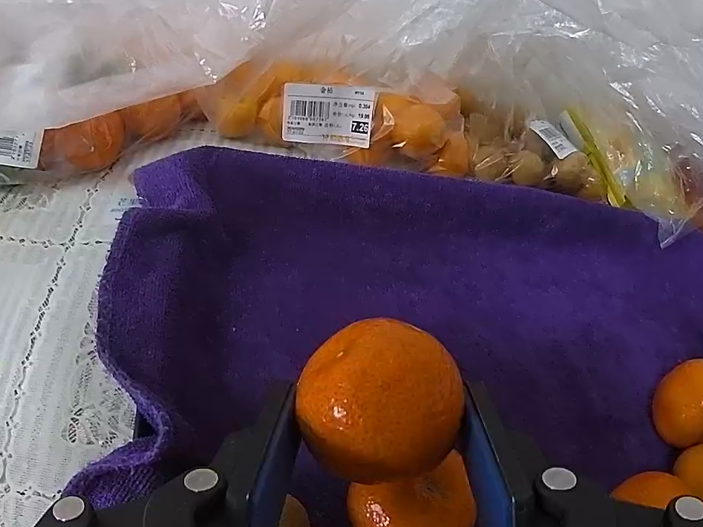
**Sliding the camera sideways to get the tangerine near (x=692, y=405) out of the shot quickest, which way should it move, right or left?**
left

**If I add a logo on one half, which half keeps it off the part of the purple towel near (x=557, y=301), right or left?**
left

**Seen from the camera, is the motion right or left when the hand shifts sideways from where the tangerine near (x=692, y=405) is to where the orange near (x=379, y=392) is?**
left

**If a depth image from this camera shows near things brighter, would the orange near (x=379, y=392) appear darker than the tangerine near (x=692, y=405)?**
no

**Would rotating the camera to the right push the purple towel near (x=557, y=301) further from the centre of view?**
no

**If the camera faces along -z, as in OpenGL, which would have the larger z coordinate, the tangerine near (x=692, y=405) or the orange near (x=379, y=392)?**
the orange

